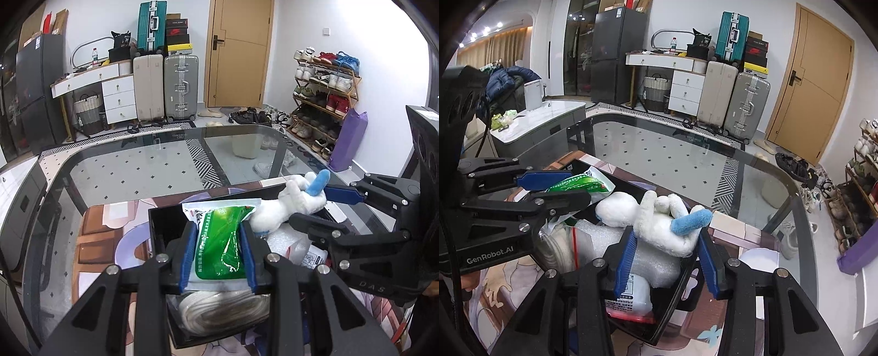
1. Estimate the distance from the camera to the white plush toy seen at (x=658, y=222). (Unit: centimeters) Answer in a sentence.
The camera depth at the white plush toy seen at (x=658, y=222) is 11.9 cm.
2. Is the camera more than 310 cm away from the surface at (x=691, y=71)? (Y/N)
N
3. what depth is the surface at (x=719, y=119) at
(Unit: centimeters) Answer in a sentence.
The distance from the camera to the surface at (x=719, y=119) is 160.9 cm.
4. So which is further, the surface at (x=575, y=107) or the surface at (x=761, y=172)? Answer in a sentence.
Comparing how far the surface at (x=575, y=107) and the surface at (x=761, y=172) are from the camera, the farther is the surface at (x=575, y=107).
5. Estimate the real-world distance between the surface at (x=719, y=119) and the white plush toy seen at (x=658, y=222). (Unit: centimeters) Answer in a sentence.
In the real scene, the surface at (x=719, y=119) and the white plush toy seen at (x=658, y=222) are separated by 176.8 cm, point to point.
